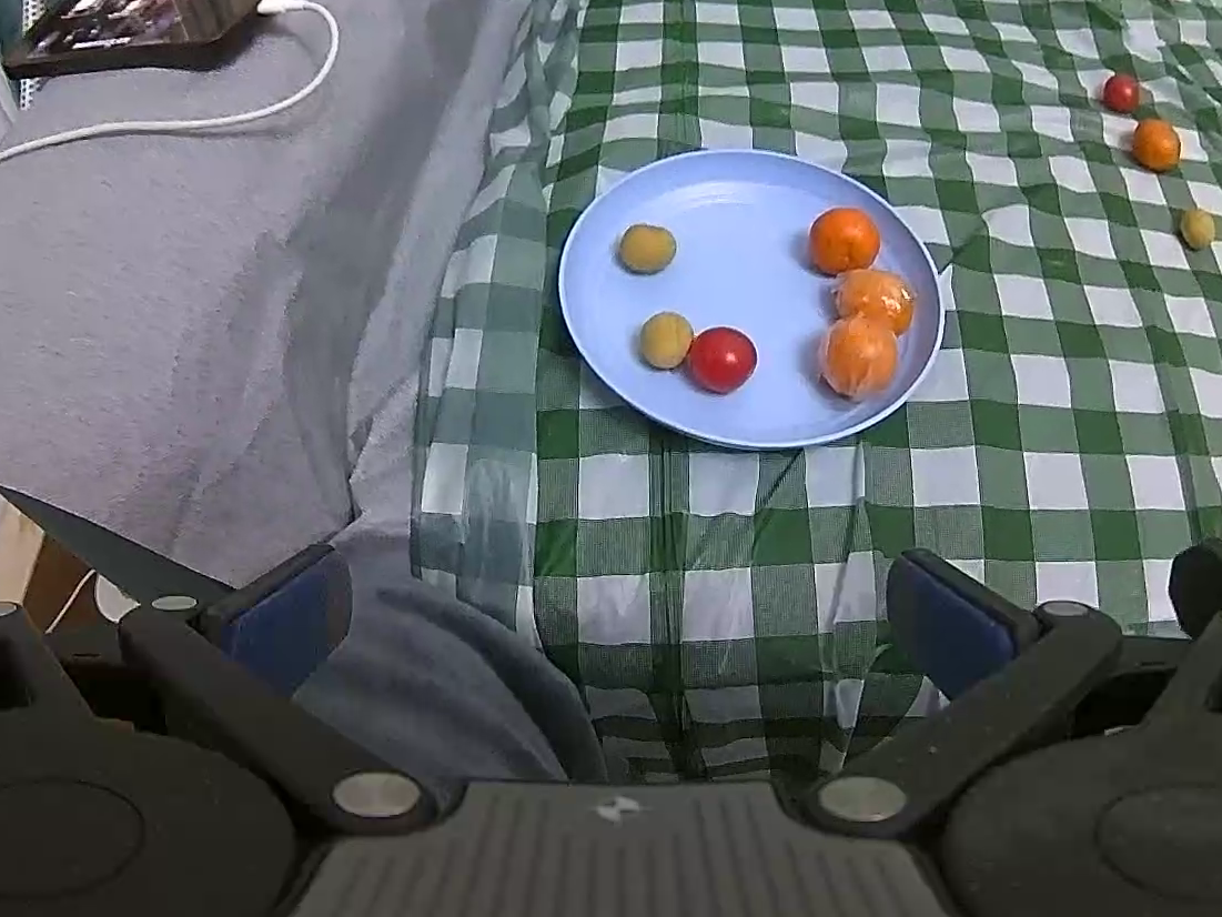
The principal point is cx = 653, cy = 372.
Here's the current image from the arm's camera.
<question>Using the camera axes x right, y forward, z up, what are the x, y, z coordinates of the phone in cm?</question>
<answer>(-21.1, 32.4, 15.8)</answer>
